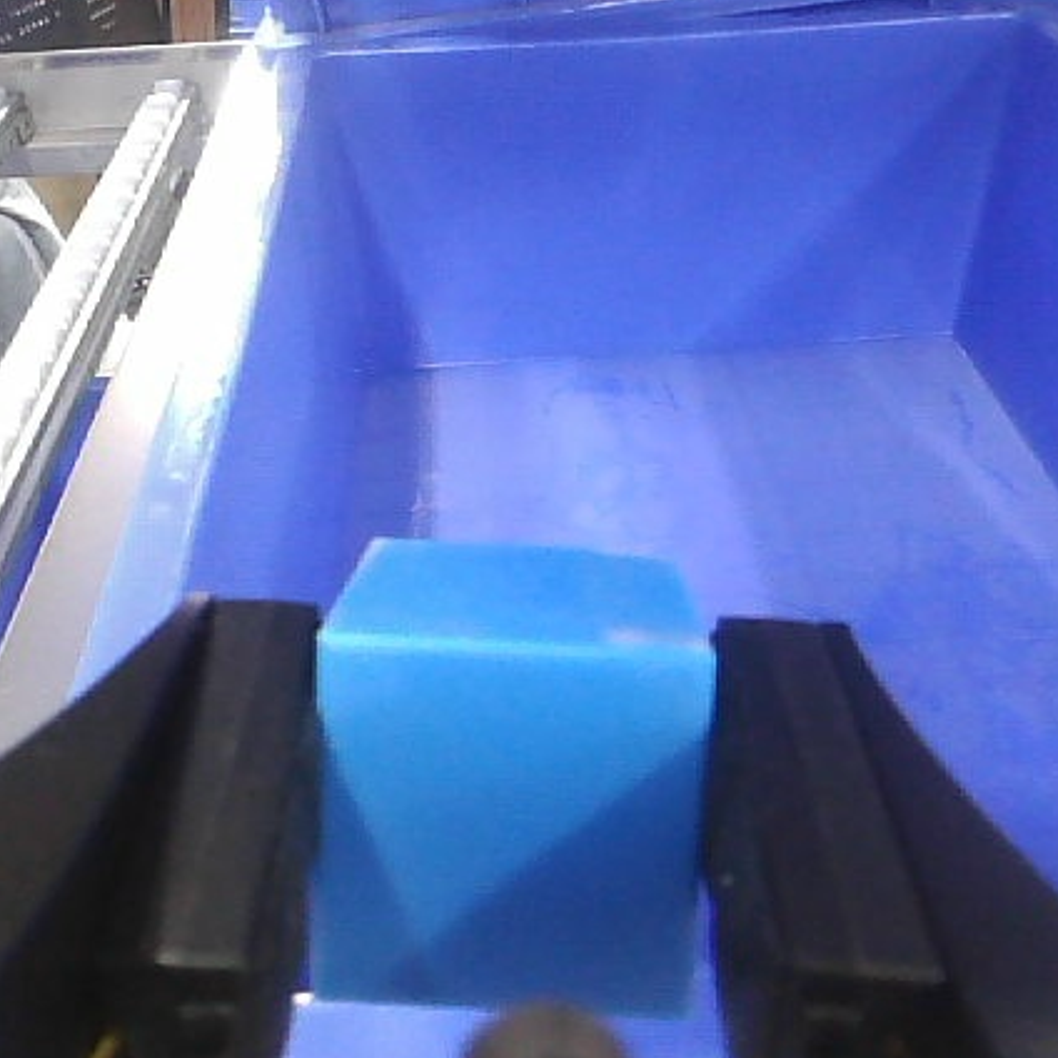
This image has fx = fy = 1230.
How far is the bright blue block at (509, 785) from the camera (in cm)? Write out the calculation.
Actual size ≈ 4.1 cm
Edge pixels: (499, 1004), (521, 548)
Size in pixels = √((521 − 499)² + (1004 − 548)²) = 457 px
Depth = focal length × actual size / size in pixels = 1230 × 4.1 / 457 = 11.0 cm
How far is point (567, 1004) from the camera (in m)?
0.11
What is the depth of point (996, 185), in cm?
58.5
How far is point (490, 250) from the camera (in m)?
0.61
